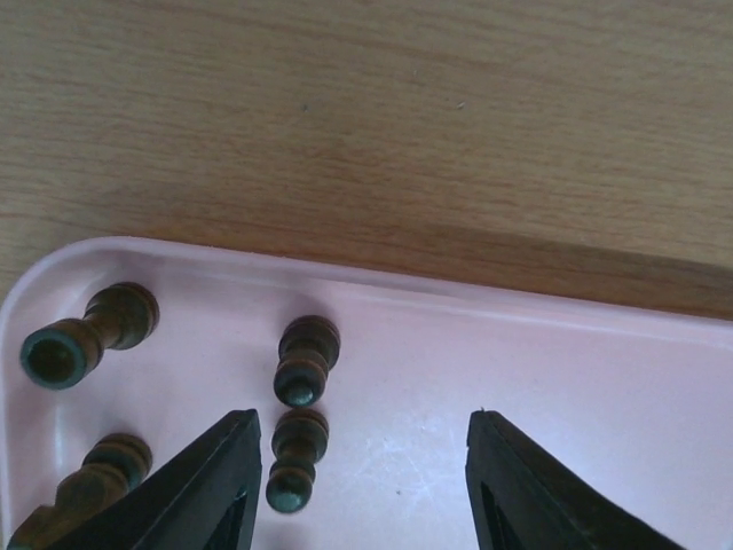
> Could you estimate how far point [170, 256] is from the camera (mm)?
106
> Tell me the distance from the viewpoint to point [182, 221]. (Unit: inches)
4.5
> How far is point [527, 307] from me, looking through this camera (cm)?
11.5
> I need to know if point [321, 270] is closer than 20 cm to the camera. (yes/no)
Yes
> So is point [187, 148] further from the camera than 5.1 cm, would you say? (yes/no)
Yes
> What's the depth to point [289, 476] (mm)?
103
